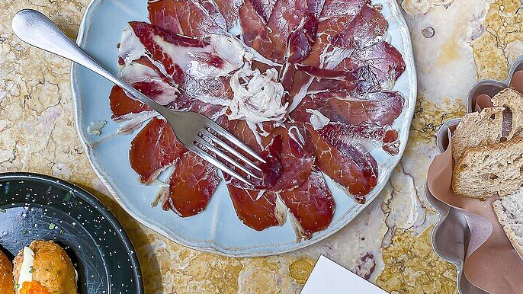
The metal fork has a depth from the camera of 58.5 centimeters.
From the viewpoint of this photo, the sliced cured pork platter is 60.0 centimeters away.
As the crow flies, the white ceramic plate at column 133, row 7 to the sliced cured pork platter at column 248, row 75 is 9.0 centimeters.
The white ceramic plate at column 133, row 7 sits 60.0 centimeters from the camera.
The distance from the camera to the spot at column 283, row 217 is 59.7 centimeters.
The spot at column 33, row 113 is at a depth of 61.3 centimeters.
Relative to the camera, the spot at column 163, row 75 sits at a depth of 60.1 centimeters.
